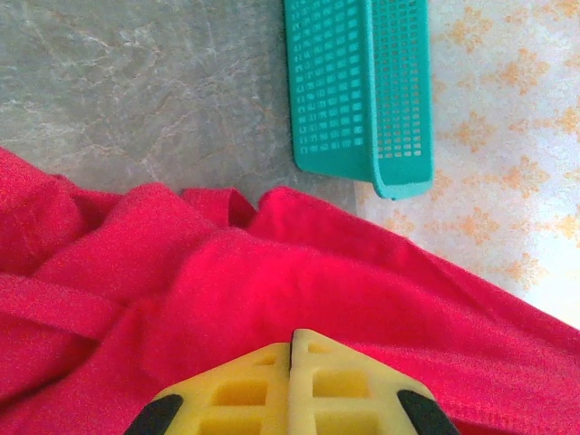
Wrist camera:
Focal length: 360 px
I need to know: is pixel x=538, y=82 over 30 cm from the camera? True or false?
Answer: True
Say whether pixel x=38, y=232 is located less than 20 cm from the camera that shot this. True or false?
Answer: True
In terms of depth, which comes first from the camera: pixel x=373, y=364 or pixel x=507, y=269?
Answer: pixel x=373, y=364
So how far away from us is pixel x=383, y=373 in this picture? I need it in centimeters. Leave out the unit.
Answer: 6.9
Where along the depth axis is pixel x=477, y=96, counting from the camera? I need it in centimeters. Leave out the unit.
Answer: 50.8
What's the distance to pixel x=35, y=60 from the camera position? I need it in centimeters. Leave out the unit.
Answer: 18.6
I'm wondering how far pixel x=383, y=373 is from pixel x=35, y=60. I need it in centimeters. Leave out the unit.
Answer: 22.2
